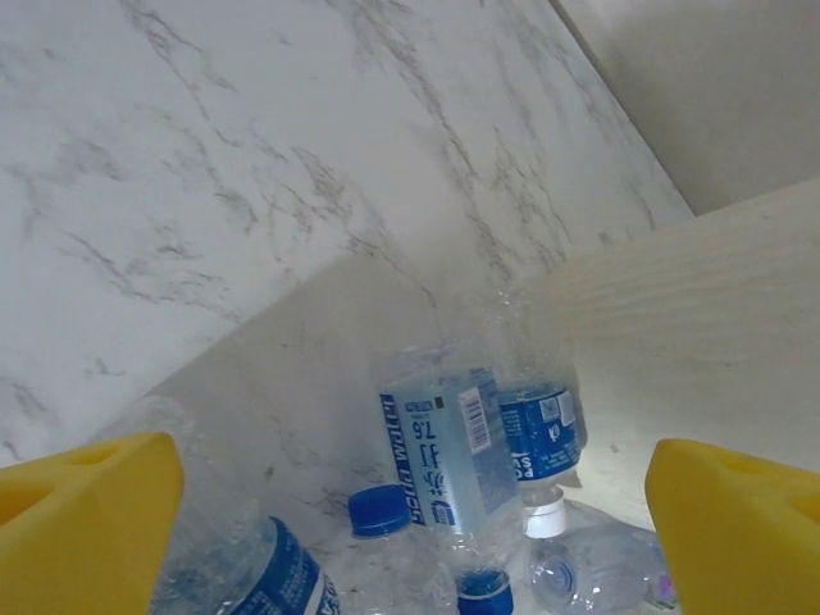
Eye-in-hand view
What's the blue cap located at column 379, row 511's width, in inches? 1 inch
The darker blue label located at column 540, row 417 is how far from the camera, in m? 0.29 metres
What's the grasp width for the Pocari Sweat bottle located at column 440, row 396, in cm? 6 centimetres
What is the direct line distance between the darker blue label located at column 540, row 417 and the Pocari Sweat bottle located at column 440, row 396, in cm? 7 centimetres
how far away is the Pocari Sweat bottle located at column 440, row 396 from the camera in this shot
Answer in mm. 257 millimetres
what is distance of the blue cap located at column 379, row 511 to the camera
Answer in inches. 10 inches
